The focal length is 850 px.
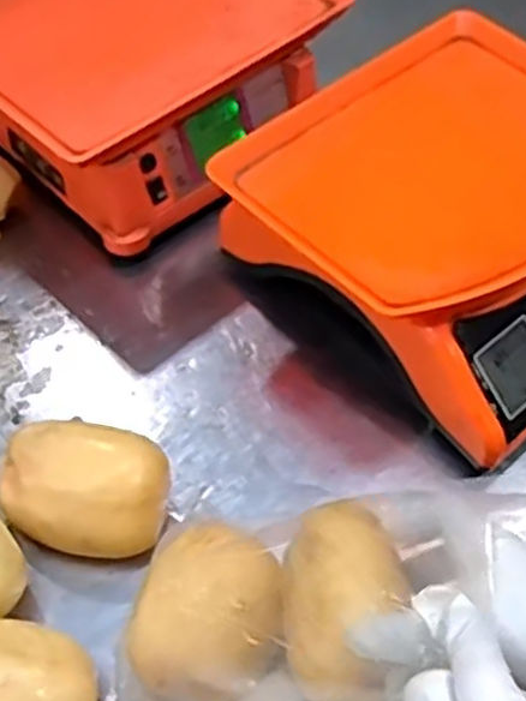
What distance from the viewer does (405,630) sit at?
37.6cm

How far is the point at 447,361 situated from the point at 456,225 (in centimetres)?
9.8

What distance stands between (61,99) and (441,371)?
35.2cm

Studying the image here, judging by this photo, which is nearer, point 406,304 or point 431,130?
point 406,304

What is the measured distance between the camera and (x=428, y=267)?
57.8 centimetres

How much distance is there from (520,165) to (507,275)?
100 mm

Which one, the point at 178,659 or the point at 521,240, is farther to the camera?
the point at 521,240

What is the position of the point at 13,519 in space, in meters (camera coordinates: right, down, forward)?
(-0.166, 0.113, 0.564)

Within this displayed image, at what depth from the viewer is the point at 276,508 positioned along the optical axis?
0.595m

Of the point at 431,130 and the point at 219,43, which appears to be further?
the point at 219,43

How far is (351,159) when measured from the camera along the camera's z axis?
24.91 inches

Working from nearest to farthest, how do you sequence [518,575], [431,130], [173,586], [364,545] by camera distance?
[518,575] < [364,545] < [173,586] < [431,130]

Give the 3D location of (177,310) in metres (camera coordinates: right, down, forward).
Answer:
(-0.070, -0.031, 0.707)

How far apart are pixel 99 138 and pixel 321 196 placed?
174 mm

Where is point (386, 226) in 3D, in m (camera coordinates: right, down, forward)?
(0.085, -0.084, 0.599)

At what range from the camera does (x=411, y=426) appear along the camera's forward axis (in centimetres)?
63.7

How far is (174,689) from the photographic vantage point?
1.509ft

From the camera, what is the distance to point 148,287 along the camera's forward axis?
0.727 m

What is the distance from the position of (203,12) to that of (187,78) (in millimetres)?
93

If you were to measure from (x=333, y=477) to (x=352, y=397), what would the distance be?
7.8 cm

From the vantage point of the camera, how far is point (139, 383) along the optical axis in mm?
667

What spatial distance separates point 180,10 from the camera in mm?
748

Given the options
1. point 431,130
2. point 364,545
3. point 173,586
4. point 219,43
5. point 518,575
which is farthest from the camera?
point 219,43
